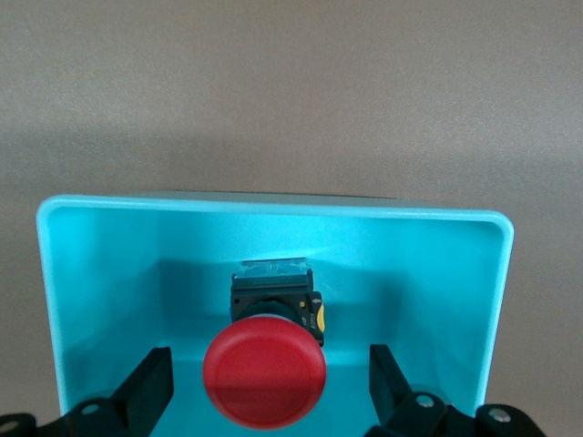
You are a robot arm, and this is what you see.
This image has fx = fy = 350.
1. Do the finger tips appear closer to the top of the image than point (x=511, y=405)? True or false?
True.
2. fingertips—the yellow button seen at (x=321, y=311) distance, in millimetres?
39mm away.
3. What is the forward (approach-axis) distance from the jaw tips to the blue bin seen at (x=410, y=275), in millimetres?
Something like 12mm.
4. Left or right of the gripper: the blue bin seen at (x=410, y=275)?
Right, as far as I can tell.
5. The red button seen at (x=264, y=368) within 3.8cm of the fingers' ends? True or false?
false
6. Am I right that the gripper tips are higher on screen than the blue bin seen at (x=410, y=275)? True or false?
False.
